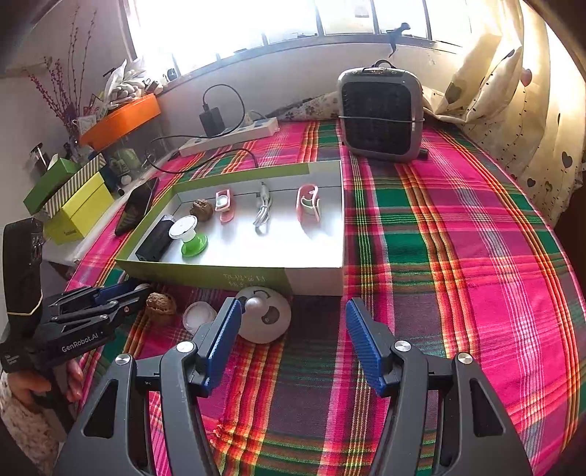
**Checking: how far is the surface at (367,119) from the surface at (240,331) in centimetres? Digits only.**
28.4

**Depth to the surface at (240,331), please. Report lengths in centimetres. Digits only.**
14.7

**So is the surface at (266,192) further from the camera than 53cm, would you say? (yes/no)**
No

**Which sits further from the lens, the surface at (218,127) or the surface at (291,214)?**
surface at (218,127)

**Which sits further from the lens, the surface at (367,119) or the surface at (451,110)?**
surface at (451,110)

